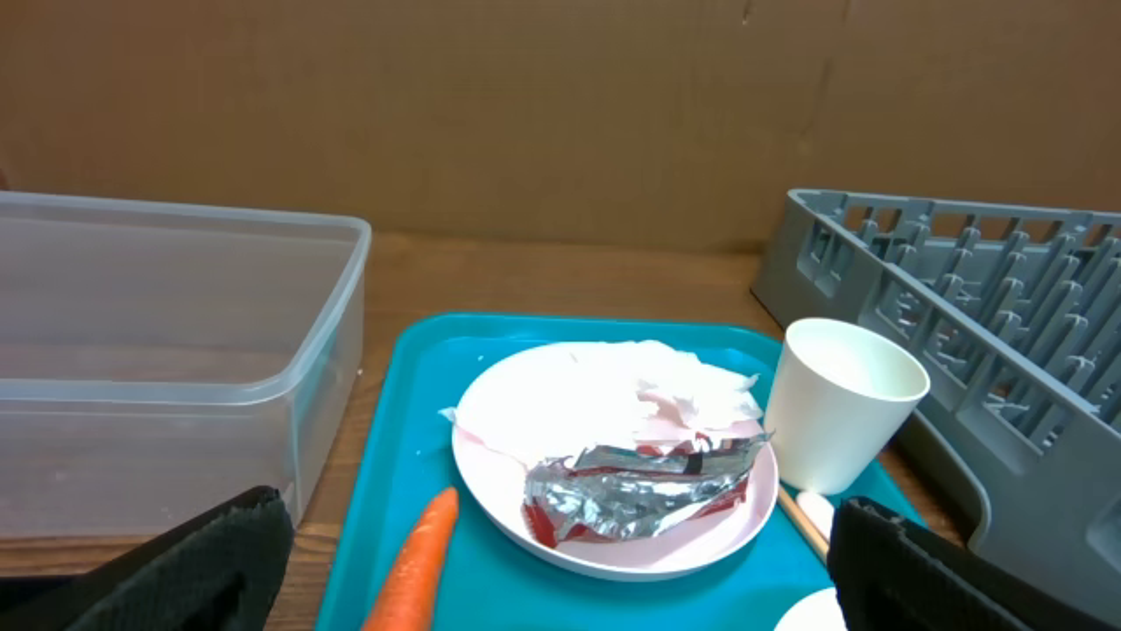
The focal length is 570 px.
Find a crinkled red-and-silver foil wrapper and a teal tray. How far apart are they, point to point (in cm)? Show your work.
Crinkled red-and-silver foil wrapper: at (617, 493), depth: about 27.2 cm
Teal tray: at (503, 589), depth: about 25.8 cm
Gap in the image plane: about 6.7 cm
Depth gap = 27.2 - 25.8 = 1.4 cm
Straight-line distance = sqrt(gap in the image plane^2 + depth gap^2) = sqrt(6.7^2 + 1.4^2) = 6.8 cm
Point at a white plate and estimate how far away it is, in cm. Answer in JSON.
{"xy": [671, 554], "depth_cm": 27.7}
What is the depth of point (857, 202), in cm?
52.4
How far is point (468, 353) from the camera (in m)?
0.42
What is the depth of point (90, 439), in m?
0.23
